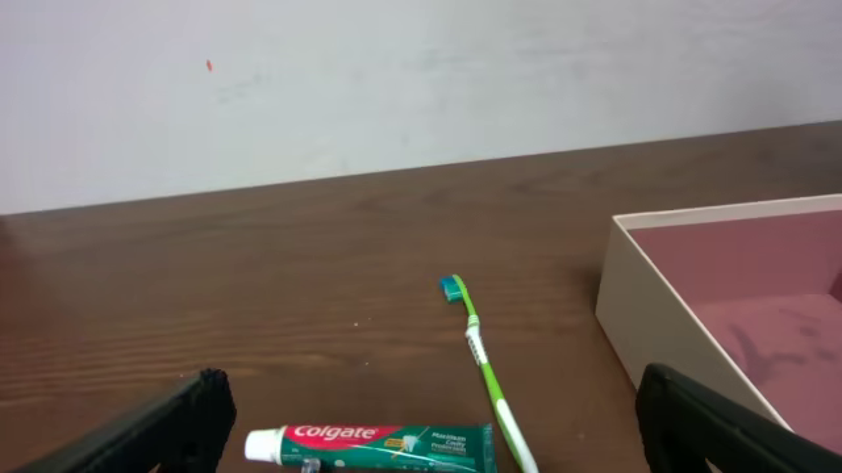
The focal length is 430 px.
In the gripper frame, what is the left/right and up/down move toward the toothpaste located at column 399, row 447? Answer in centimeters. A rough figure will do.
left 1 centimetre / down 14 centimetres
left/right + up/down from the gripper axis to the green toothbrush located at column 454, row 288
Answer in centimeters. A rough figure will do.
right 3 centimetres / down 13 centimetres
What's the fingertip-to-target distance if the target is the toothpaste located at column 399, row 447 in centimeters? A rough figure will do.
17 centimetres
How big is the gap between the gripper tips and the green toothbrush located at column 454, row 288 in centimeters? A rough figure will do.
28 centimetres
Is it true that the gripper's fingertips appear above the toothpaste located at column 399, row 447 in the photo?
yes
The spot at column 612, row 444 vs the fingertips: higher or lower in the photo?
lower
